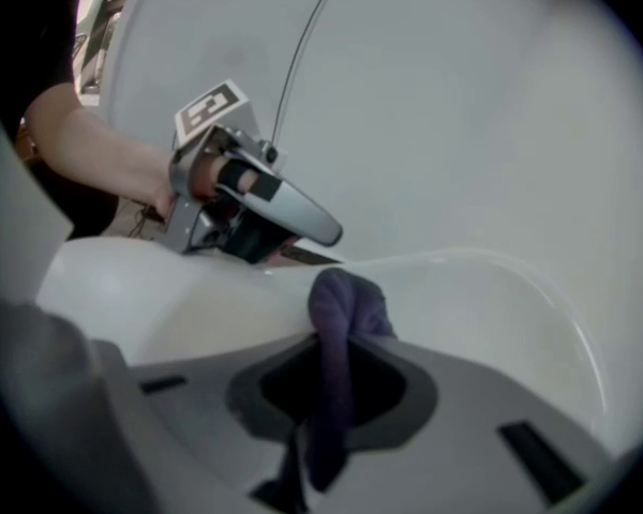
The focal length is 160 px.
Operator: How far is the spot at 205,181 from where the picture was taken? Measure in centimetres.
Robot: 11.0 cm
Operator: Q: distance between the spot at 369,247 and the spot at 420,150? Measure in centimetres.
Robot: 42.4 cm
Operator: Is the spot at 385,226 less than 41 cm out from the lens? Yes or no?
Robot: no
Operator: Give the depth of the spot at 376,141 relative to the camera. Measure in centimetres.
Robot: 44.0 cm
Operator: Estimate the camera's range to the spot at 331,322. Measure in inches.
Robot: 3.9 in
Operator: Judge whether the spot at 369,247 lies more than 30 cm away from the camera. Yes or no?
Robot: yes
